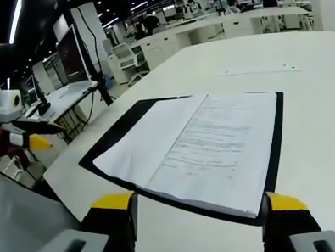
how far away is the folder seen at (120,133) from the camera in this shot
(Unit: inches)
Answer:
20.2
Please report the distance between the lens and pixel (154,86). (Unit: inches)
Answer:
28.7
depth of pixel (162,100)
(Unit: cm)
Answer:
58.4
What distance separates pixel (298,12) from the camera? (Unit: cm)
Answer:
147.6
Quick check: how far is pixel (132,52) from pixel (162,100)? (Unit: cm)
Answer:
291.8
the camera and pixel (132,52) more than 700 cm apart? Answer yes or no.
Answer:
no
